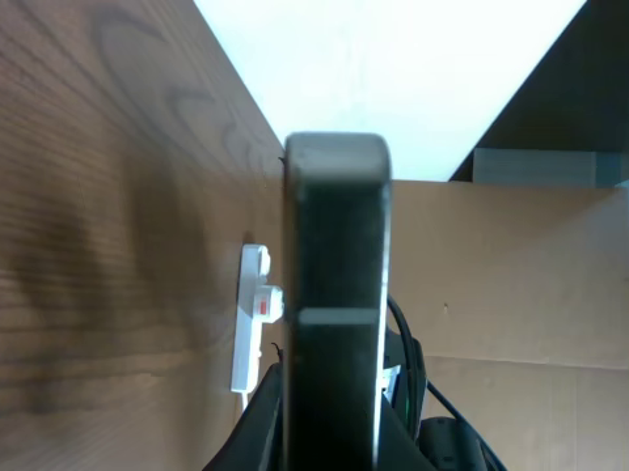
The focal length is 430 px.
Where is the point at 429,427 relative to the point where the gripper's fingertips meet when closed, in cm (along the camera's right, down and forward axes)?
(8.2, 10.9, 21.7)

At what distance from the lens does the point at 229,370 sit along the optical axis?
0.586 metres

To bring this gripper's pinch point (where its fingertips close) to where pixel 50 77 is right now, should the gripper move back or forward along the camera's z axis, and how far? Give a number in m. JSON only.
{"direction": "forward", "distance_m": 0.140}

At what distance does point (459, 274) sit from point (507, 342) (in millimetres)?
185

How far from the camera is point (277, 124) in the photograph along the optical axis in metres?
0.722

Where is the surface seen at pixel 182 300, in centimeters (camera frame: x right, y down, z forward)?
(-12.9, 6.4, 42.2)

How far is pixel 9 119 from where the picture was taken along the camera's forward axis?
0.211 m

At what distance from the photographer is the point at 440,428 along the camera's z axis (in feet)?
1.015

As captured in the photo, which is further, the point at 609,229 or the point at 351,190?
the point at 609,229

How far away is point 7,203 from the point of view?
0.213 metres

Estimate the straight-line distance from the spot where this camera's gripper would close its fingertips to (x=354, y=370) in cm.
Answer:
3.8

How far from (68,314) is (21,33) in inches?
6.09

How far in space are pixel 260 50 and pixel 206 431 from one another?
448mm

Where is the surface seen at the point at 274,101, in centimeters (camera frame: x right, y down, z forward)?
(-5.8, -19.6, 62.3)

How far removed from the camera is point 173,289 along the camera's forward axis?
0.401m

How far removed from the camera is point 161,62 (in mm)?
352

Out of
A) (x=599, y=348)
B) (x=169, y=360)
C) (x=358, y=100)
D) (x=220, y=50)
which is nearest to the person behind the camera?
(x=169, y=360)

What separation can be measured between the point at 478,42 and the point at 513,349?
0.732 metres

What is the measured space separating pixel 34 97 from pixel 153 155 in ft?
0.410

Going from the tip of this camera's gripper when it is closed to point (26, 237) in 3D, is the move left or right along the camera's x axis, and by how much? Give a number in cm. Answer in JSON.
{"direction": "left", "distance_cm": 15.2}

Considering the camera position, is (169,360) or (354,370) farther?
(169,360)

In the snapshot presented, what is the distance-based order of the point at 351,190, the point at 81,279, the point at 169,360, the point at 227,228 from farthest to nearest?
the point at 227,228
the point at 169,360
the point at 81,279
the point at 351,190

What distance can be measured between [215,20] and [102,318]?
311 millimetres

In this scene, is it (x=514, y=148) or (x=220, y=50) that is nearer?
(x=220, y=50)

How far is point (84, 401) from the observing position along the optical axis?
27.9 cm

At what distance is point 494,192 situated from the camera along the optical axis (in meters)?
0.975

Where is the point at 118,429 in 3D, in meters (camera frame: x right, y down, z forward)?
(-0.146, 0.145, 0.321)
